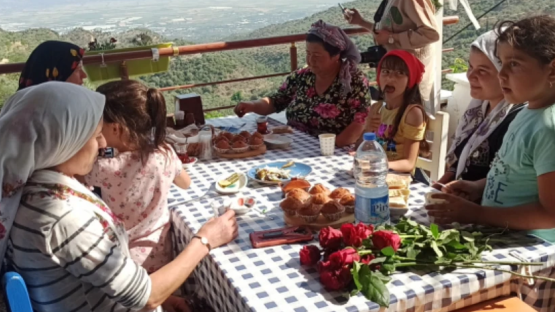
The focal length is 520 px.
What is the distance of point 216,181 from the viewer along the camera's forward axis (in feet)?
7.26

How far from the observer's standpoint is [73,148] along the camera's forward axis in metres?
1.23

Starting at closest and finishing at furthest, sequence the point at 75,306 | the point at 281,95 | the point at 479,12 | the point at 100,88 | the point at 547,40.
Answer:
the point at 75,306 < the point at 547,40 < the point at 100,88 < the point at 281,95 < the point at 479,12

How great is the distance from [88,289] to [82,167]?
0.30 metres

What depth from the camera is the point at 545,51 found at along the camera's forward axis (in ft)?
5.13

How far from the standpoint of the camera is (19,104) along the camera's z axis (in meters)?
1.15

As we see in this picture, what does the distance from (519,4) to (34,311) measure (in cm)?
664

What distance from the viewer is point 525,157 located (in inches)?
62.6

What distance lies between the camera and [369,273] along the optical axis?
129cm

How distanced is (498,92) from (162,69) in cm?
228

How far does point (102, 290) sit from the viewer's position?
47.9 inches

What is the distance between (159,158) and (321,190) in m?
0.61

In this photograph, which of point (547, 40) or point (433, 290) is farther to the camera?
point (547, 40)

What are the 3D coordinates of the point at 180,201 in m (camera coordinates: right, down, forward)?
(-0.38, 0.18, 2.02)

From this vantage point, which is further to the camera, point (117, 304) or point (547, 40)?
point (547, 40)

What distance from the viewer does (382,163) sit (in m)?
1.85

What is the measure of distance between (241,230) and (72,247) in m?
0.64

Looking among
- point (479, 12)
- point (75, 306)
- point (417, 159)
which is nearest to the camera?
point (75, 306)

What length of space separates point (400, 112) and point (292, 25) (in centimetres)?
296

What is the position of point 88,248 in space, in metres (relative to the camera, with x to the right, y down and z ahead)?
(-0.43, 0.21, 1.17)

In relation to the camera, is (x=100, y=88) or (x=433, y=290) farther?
(x=100, y=88)

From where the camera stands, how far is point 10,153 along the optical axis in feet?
3.67

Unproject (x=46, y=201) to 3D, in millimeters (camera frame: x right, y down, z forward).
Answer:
(-528, 103, 1172)
